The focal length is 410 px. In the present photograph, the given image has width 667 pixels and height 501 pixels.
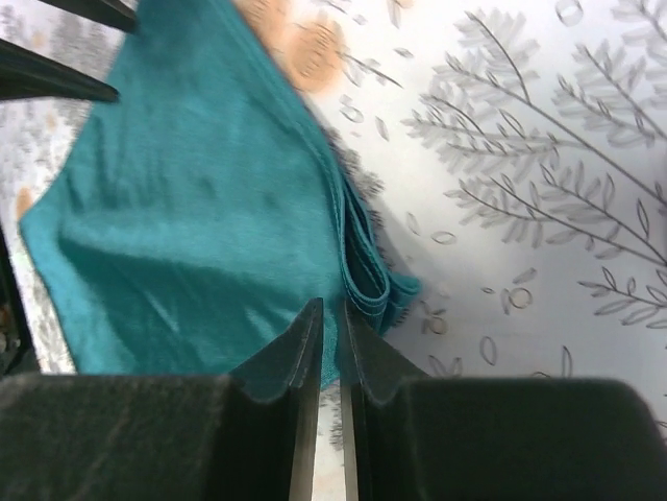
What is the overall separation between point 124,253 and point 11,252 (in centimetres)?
22.6

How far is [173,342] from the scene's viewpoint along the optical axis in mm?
224

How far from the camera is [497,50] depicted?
0.12 meters

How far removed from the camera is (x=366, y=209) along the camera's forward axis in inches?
5.97

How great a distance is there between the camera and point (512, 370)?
124 mm

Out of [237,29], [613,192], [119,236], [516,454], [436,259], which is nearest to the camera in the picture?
[516,454]

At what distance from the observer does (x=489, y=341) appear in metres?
0.13

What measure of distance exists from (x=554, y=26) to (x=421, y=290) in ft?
0.29

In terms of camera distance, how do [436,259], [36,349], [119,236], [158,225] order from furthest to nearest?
[36,349], [119,236], [158,225], [436,259]

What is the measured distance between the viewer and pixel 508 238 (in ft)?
0.41

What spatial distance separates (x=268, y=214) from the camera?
180 millimetres

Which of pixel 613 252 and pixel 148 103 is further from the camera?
pixel 148 103

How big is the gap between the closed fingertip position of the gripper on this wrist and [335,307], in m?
0.009

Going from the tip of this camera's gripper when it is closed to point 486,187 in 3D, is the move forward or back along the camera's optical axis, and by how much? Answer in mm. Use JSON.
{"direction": "back", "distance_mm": 22}

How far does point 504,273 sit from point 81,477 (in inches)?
4.70

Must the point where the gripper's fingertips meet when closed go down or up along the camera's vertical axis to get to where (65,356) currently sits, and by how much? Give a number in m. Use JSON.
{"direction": "down", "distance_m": 0.060}

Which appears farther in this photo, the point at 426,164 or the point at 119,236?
the point at 119,236

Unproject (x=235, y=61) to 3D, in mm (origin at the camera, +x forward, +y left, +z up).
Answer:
(189, 46, 90)

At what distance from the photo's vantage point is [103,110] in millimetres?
260

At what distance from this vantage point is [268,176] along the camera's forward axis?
7.08 inches

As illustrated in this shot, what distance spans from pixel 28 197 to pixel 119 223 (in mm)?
170

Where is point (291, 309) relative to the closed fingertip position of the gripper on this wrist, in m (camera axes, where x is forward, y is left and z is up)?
(0.022, 0.016, -0.004)

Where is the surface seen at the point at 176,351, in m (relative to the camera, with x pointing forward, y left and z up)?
(0.223, 0.086, -0.053)

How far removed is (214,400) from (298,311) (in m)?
0.13

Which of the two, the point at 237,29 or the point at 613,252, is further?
the point at 237,29

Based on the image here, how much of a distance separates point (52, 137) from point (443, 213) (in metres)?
0.33

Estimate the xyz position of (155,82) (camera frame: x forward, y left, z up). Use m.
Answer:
(0.228, 0.100, 0.097)
